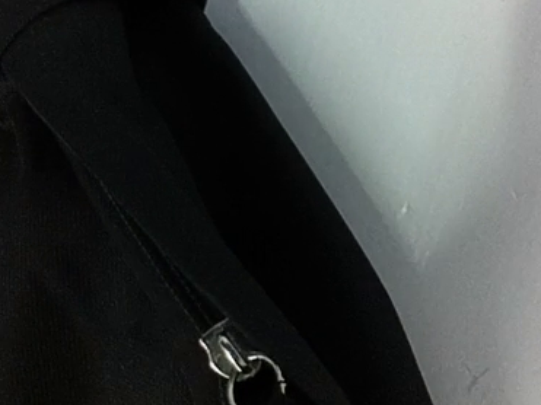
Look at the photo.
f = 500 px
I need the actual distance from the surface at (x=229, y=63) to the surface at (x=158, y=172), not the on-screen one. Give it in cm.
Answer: About 4.4 cm.
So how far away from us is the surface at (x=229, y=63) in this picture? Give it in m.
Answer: That's 0.143 m.
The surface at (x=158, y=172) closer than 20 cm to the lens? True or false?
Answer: true
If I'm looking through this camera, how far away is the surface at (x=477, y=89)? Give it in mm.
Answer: I'd say 118 mm.
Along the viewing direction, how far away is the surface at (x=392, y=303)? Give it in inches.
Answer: Roughly 5.1 in from the viewpoint.
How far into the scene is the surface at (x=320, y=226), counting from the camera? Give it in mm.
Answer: Its depth is about 126 mm.
